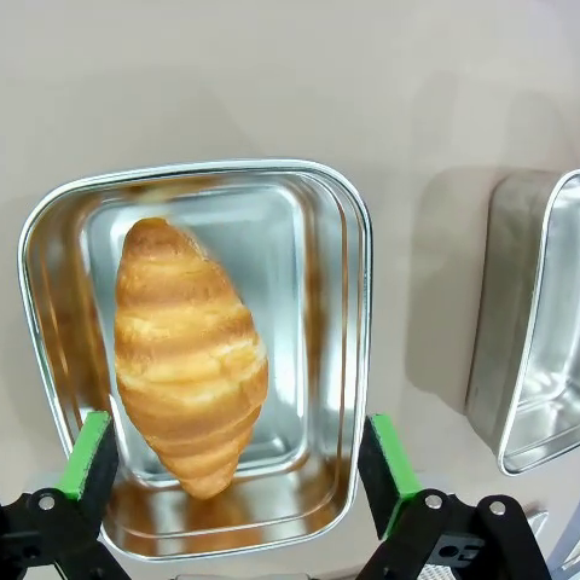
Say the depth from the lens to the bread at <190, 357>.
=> 175 millimeters
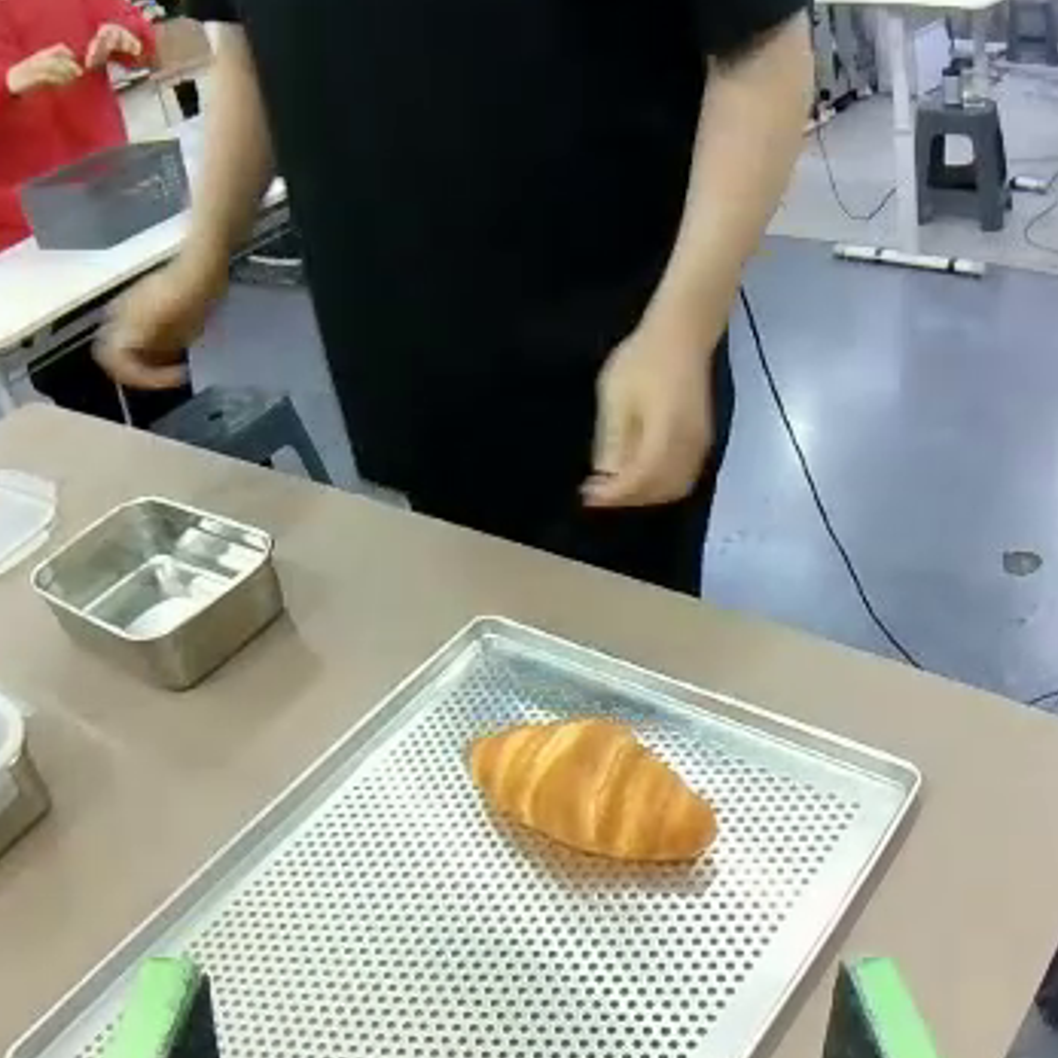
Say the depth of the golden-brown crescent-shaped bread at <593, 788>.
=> 540 millimeters
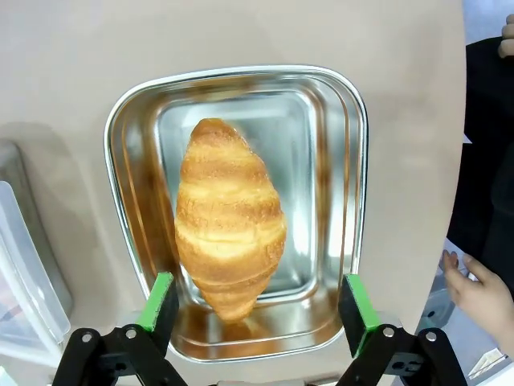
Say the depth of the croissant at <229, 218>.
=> 153 millimeters
